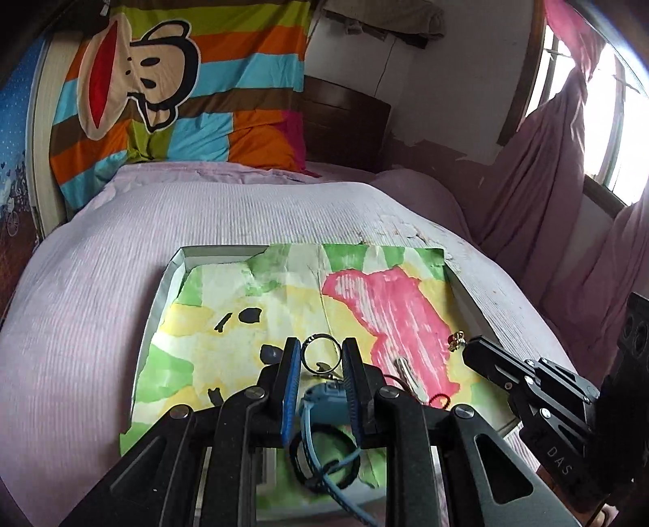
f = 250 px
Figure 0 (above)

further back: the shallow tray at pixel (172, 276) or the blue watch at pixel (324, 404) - The shallow tray
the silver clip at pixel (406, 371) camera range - 22.0 centimeters
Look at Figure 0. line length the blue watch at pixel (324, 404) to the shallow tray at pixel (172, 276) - 18.1 centimeters
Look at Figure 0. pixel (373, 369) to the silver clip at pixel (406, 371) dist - 15.2 centimeters
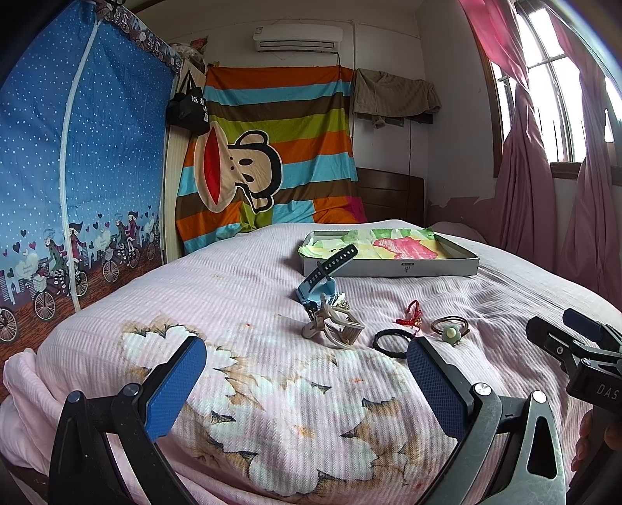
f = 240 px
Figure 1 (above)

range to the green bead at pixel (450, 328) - 23.7 centimeters
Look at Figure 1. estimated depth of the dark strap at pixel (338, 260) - 29.8 centimeters
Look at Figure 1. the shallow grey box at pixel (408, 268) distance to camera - 38.1 centimeters
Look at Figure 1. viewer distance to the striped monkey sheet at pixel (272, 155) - 161.9 centimeters
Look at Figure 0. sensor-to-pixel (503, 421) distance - 17.8 centimeters
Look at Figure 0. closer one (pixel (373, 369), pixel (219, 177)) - Pixel (373, 369)
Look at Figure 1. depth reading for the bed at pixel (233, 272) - 34.3 centimeters
